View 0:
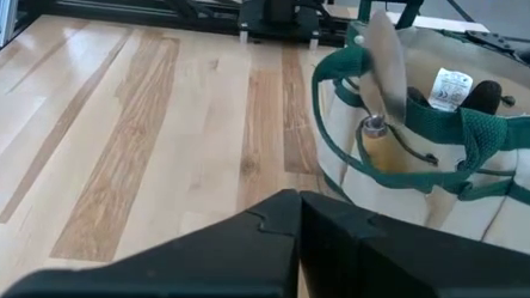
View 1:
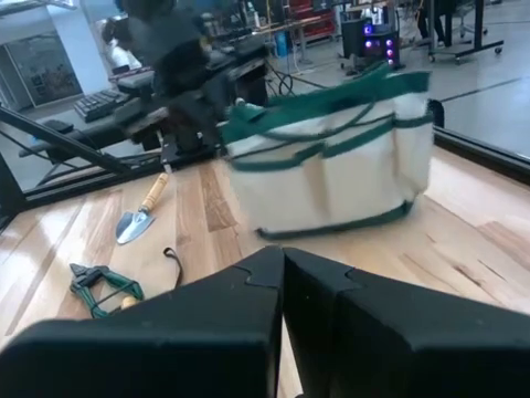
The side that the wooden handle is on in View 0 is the right.
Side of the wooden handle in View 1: left.
